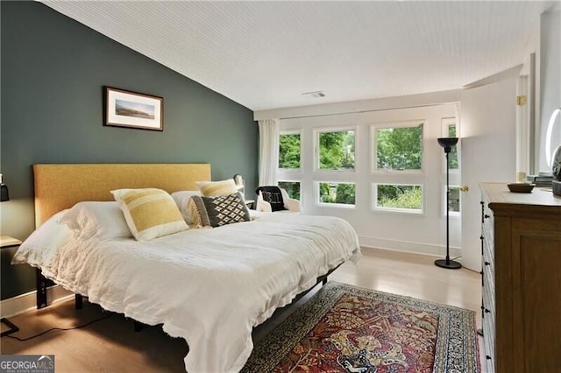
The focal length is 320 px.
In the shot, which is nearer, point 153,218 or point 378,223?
point 153,218

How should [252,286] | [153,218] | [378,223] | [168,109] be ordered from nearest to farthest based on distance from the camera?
[252,286] → [153,218] → [168,109] → [378,223]

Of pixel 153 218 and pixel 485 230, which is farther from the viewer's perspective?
pixel 153 218

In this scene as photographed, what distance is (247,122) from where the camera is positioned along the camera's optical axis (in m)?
5.66

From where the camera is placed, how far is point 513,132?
347cm

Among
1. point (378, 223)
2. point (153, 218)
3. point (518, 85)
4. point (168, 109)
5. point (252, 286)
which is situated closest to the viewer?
point (252, 286)

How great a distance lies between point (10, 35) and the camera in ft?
8.86

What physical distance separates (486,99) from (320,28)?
2.25m

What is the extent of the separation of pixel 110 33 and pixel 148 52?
0.44 m

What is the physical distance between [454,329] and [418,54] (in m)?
2.59

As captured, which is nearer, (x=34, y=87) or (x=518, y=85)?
(x=34, y=87)

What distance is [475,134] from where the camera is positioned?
151 inches

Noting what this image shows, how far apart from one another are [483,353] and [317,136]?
13.2 feet

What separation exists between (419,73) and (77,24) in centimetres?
372

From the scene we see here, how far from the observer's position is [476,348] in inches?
86.4

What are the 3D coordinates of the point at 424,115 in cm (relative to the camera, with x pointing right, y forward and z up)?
(207, 452, 102)

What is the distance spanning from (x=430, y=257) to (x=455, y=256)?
0.31 meters

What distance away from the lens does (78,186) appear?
3115mm

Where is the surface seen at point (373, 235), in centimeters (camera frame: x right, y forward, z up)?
(148, 500, -77)

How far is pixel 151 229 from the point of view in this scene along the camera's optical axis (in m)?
2.69

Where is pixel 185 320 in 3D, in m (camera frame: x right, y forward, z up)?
(-0.49, 1.64, -0.70)

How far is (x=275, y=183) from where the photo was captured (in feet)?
18.4

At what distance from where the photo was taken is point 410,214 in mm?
4707
